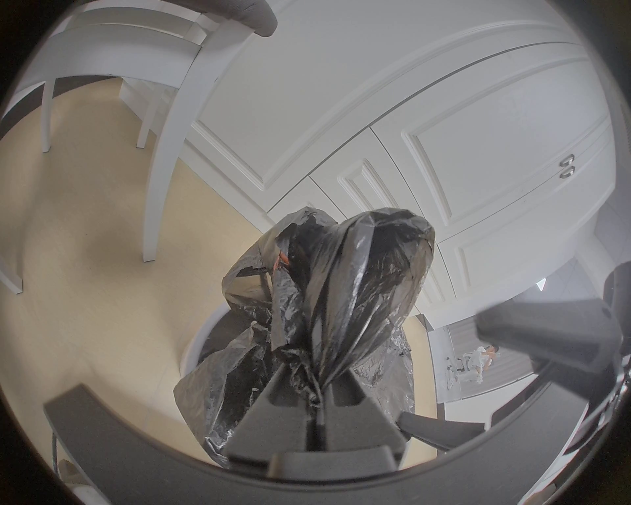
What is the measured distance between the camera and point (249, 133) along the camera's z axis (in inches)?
13.78

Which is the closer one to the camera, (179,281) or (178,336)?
(178,336)

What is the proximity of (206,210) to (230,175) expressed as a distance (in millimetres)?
122

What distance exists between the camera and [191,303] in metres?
0.32

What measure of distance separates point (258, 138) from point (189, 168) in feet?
0.90

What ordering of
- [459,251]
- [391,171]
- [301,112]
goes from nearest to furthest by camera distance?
[301,112] → [391,171] → [459,251]

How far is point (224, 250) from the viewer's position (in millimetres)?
435

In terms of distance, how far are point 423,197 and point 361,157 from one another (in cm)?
19.3

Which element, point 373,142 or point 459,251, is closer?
point 373,142

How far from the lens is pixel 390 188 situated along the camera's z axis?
390mm

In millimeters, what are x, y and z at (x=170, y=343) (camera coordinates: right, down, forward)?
(-281, 176, 246)

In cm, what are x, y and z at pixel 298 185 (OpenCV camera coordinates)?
(-4.3, -17.8, 43.0)

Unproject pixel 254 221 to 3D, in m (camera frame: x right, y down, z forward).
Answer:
(-0.198, -0.107, 0.539)

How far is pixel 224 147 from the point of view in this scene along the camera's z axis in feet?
1.25

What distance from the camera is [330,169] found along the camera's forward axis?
1.267ft

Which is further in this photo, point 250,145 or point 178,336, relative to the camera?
point 250,145

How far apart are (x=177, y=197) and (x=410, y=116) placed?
606 mm

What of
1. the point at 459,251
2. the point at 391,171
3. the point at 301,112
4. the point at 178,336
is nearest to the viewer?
the point at 178,336

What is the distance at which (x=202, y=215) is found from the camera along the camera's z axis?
42.3cm

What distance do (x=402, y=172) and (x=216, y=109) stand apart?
485 millimetres

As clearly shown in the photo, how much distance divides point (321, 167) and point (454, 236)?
1.478 ft

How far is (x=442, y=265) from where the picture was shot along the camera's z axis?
514mm

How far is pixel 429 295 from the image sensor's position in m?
0.63
